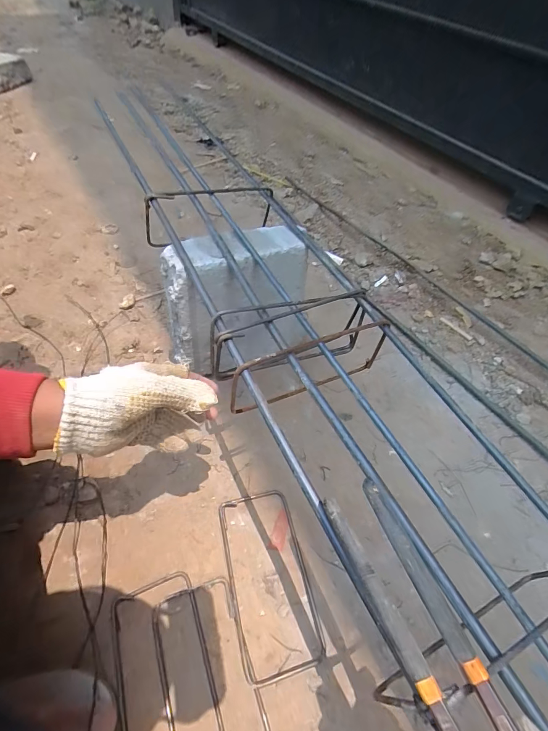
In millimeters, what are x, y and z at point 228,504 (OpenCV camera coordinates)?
(-62, 192, 496)

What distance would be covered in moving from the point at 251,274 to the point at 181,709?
49.3 cm

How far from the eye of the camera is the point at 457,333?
27.58 inches

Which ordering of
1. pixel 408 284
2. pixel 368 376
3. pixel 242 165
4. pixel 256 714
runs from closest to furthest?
pixel 256 714, pixel 368 376, pixel 408 284, pixel 242 165

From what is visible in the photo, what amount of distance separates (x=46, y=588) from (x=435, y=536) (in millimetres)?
490

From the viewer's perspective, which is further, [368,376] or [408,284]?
[408,284]

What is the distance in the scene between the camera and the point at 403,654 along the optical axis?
22.0 centimetres

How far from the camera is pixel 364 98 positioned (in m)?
1.124

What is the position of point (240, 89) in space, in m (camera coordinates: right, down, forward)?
(-0.133, -1.092, 1.423)

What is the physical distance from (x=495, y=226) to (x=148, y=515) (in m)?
0.990

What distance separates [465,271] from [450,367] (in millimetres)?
269

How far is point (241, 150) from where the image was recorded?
1.154 meters

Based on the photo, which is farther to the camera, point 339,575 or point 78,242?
point 78,242

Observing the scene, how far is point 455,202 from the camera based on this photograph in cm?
95.2

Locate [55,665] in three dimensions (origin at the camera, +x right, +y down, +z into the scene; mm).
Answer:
(-230, 317, 379)

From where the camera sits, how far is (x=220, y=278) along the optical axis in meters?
0.463

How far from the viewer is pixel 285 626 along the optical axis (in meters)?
0.416

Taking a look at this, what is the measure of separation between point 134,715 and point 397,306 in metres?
0.725

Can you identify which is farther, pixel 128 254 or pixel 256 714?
pixel 128 254

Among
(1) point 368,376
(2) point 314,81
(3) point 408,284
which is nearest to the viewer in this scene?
(1) point 368,376

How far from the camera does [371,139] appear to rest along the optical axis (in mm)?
1133

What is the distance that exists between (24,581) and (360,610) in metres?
0.403

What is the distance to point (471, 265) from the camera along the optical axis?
803 millimetres
